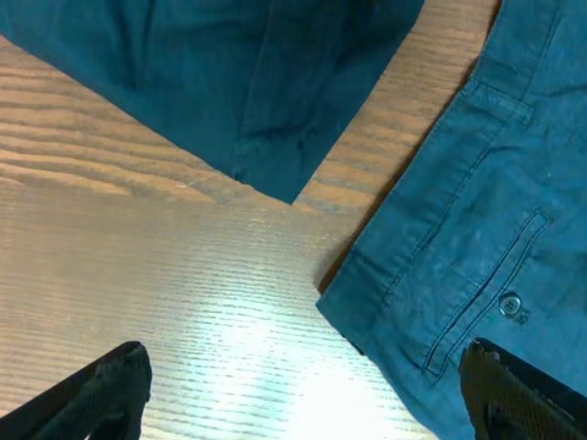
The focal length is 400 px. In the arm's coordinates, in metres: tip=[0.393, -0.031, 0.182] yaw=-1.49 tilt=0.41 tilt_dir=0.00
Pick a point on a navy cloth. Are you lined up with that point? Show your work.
Navy cloth: at (245, 75)
Going straight down, the gripper lands at: (295, 255)
Gap right in the image ≈ -0.033 m
Gap up in the image ≈ 0.116 m
Image right, in the arm's axes = (cos(yaw), sin(yaw)) = (cos(-1.49), sin(-1.49)) = (0.081, -0.997)
Image up, in the arm's axes = (-sin(yaw), cos(yaw)) = (0.997, 0.081)
Move = gap right × image right + gap up × image up = -0.033 × (0.081, -0.997) + 0.116 × (0.997, 0.081) = (0.113, 0.042) m
Target = tip + move = (0.393, -0.031) + (0.113, 0.042) = (0.506, 0.011) m
Distance to move = √(0.113² + 0.042²) = 0.121 m
Lined up (within 0.02 m)? 0.121 ≥ 0.02, so no
